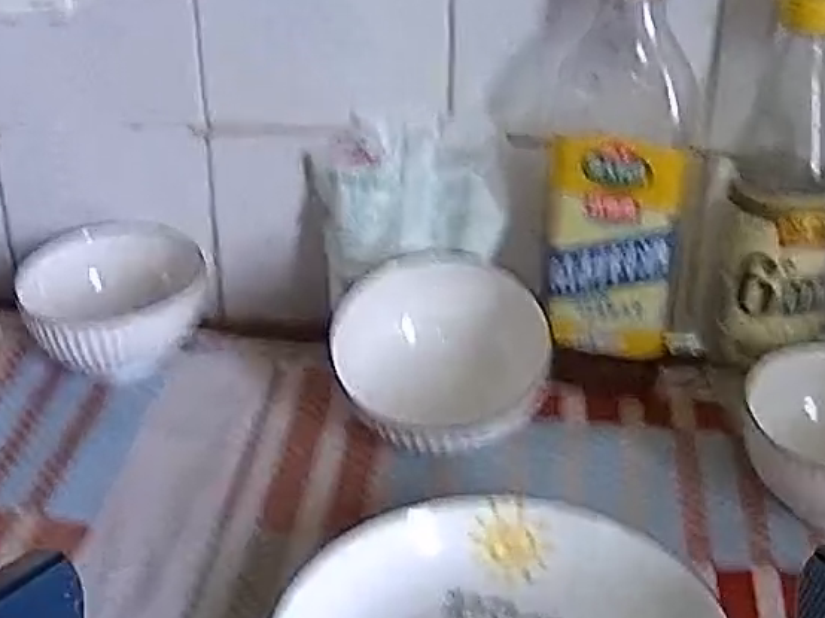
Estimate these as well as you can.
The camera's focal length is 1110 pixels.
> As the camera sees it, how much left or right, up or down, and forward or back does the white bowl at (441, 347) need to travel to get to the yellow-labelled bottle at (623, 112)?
right by 96 mm / up by 126 mm / back by 34 mm
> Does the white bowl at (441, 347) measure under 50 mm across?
no
